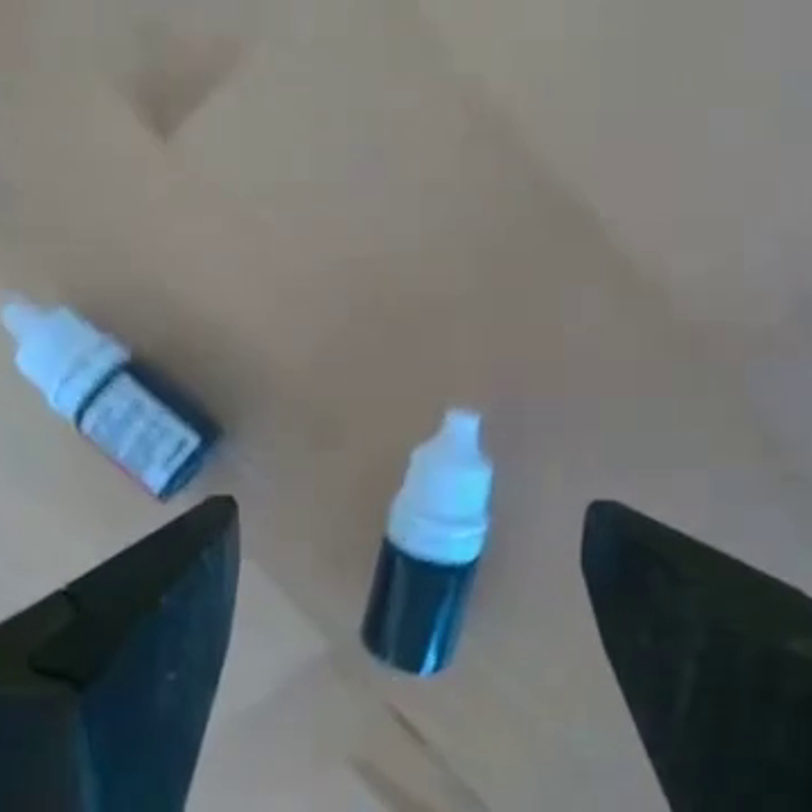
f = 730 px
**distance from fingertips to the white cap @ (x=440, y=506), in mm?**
My estimate: 19 mm.

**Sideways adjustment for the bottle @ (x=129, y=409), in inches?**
That's 2.0 in left.

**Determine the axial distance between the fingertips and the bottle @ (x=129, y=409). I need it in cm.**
2.8 cm forward.

